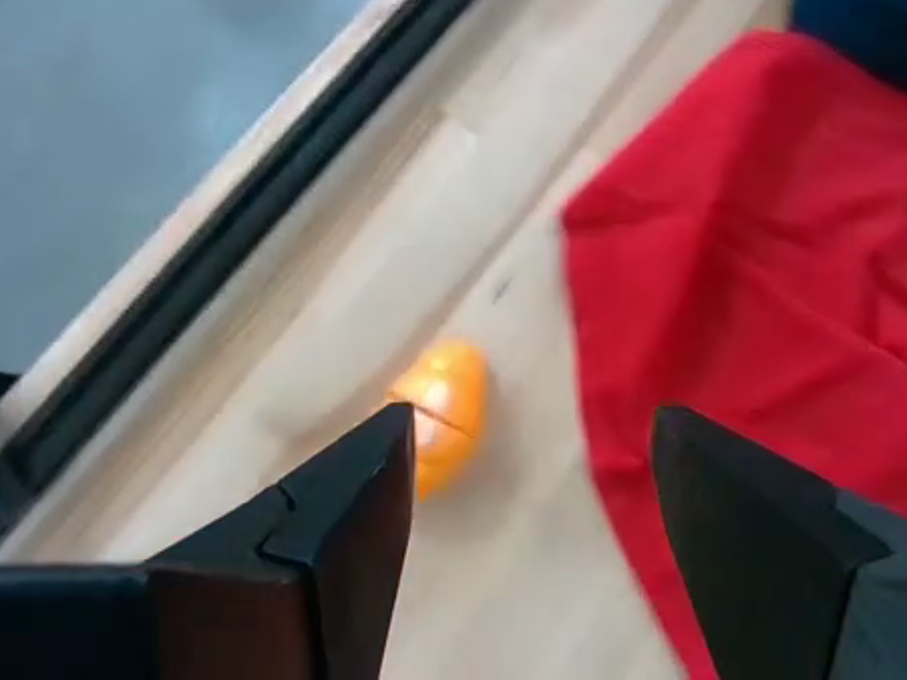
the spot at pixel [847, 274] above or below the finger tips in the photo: Above.
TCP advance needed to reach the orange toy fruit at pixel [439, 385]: 154 mm.
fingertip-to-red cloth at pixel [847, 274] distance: 272 mm.
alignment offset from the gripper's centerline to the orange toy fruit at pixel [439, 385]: 31 mm to the left, 63 mm down.
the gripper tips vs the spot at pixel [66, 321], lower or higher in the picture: Lower.
